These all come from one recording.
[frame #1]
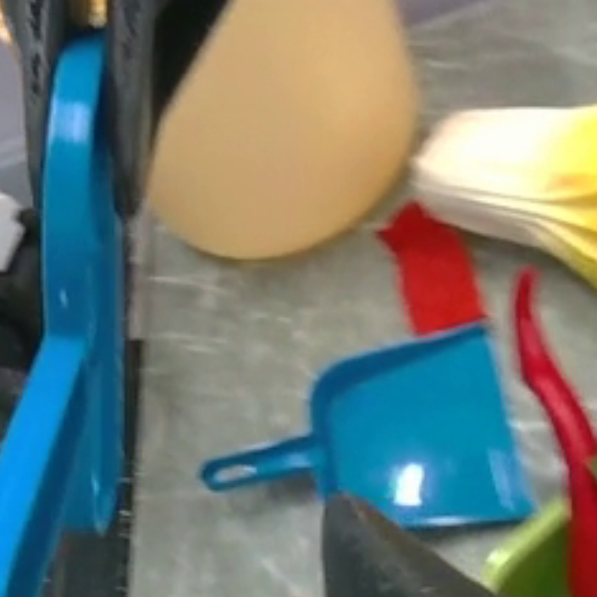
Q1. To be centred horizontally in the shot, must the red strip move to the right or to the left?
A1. left

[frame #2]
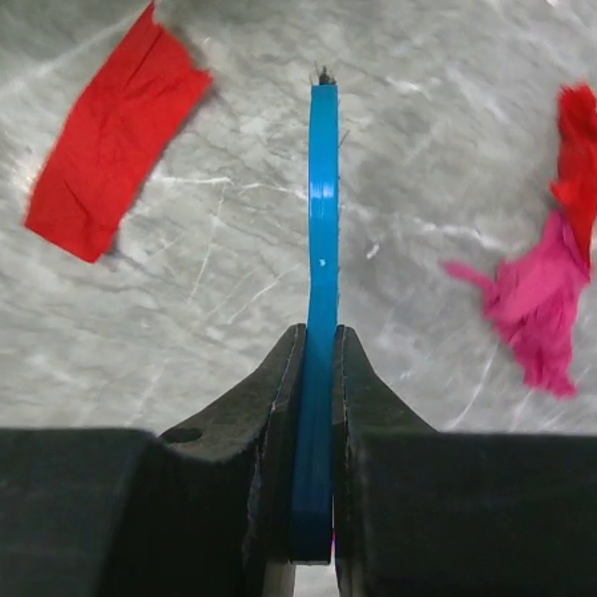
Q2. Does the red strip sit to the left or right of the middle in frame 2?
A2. left

